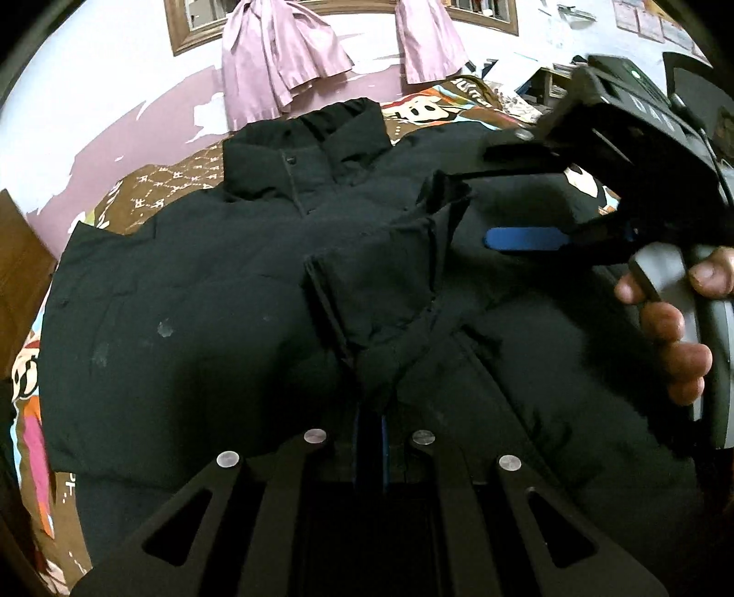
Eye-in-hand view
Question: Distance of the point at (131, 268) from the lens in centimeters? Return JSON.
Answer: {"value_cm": 20.7}

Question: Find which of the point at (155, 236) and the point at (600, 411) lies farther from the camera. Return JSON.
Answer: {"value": "point at (155, 236)"}

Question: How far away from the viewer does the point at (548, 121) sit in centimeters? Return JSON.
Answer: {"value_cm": 6.4}

